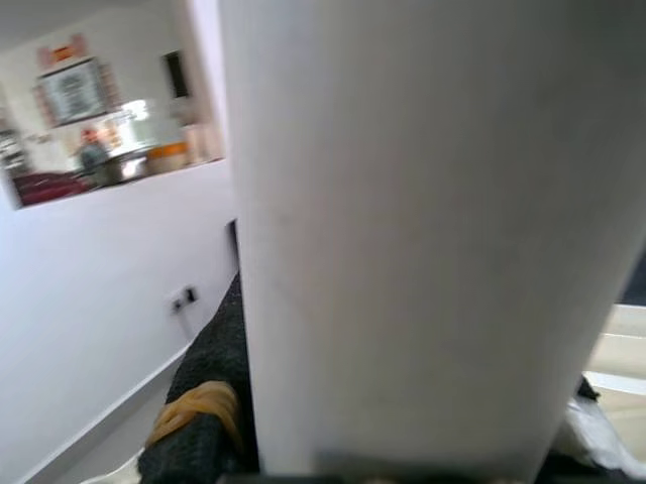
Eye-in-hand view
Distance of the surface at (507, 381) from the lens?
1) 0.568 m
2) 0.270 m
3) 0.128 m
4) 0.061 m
4
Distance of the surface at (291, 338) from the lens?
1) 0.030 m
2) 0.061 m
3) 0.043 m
2
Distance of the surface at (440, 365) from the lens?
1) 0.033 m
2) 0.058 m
2
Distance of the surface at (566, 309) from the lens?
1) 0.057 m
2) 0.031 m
1
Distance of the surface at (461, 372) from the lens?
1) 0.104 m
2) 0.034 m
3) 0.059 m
3
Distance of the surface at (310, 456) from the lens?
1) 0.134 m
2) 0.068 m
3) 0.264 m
2
